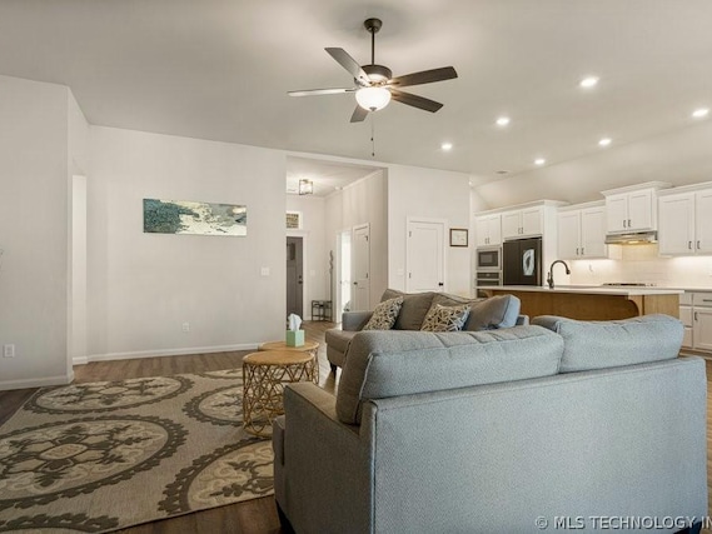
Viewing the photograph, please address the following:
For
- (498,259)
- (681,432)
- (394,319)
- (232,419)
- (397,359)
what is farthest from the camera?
(498,259)

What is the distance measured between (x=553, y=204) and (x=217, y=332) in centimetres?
626

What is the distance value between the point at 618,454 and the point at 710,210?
5557mm

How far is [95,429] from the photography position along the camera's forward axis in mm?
2987

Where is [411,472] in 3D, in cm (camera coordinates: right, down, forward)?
(15, 55, 111)

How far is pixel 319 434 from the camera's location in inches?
53.9

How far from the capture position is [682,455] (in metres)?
1.58

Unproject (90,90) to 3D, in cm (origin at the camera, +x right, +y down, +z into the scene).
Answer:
(-268, -179, 434)

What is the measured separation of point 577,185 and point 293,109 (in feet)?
17.2

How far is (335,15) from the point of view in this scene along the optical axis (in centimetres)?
300

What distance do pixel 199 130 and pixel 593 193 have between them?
254 inches

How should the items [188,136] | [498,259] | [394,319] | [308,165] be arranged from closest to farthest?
[394,319] → [188,136] → [308,165] → [498,259]

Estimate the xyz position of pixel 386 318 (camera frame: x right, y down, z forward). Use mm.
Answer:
(297, 498, 4030)

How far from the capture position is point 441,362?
124 centimetres

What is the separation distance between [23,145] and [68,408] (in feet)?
8.37

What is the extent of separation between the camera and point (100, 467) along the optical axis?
7.95 feet

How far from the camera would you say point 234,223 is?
5968 millimetres

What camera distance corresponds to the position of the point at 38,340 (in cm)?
416

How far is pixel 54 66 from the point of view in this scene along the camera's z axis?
3.87 metres

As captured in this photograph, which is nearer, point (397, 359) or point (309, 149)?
point (397, 359)

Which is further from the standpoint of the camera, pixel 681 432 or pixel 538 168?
pixel 538 168

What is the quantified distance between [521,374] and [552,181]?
279 inches

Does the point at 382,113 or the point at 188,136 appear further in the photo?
the point at 188,136
